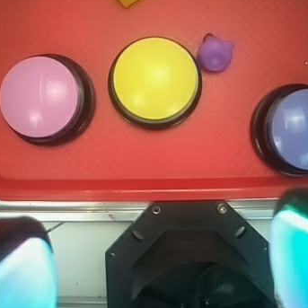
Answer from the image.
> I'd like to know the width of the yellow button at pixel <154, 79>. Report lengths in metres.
The width of the yellow button at pixel <154, 79> is 0.077 m.
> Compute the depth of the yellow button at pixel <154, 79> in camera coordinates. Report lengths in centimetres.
The yellow button at pixel <154, 79> is at a depth of 24.9 cm.
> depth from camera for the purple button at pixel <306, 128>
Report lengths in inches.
In this image, the depth of the purple button at pixel <306, 128> is roughly 9.8 in.
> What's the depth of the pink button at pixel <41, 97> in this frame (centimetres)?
Relative to the camera, the pink button at pixel <41, 97> sits at a depth of 24.7 cm.
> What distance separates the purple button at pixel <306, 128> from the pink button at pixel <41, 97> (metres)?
The distance separating the purple button at pixel <306, 128> and the pink button at pixel <41, 97> is roughly 0.226 m.
